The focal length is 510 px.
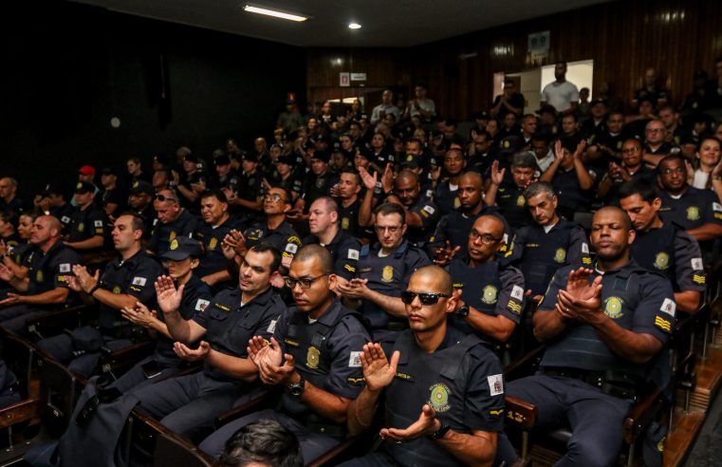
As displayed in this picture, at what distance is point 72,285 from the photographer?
11.1 ft

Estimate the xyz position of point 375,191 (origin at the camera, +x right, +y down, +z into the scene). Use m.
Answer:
(0.15, -0.44, 5.31)

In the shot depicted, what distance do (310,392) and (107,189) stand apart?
5772mm

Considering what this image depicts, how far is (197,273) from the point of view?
4340mm

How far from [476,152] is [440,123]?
4.13 feet

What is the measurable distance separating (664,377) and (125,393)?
260cm

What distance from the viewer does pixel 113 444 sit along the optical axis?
2.00 m

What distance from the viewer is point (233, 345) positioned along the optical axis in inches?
104

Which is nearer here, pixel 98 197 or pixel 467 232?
pixel 467 232

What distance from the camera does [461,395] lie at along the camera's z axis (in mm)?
1792

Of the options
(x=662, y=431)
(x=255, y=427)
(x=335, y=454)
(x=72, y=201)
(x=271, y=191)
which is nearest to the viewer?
(x=255, y=427)

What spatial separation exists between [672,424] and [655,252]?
3.02 feet

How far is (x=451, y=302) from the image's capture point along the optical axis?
6.64 feet

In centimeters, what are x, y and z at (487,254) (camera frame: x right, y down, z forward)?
(70, 12, 284)

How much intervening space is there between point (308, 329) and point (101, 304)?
6.82ft

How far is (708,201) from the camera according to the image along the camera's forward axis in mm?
3537

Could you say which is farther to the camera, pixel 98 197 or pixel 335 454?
pixel 98 197

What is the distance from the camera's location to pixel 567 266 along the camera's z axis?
2674 mm

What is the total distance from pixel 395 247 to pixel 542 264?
37.5 inches

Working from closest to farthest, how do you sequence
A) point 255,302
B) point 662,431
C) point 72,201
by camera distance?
point 662,431 → point 255,302 → point 72,201

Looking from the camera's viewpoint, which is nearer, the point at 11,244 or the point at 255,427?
the point at 255,427

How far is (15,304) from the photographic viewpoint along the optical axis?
13.1 ft

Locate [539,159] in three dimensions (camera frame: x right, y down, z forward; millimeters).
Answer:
(1874, -773, 5402)
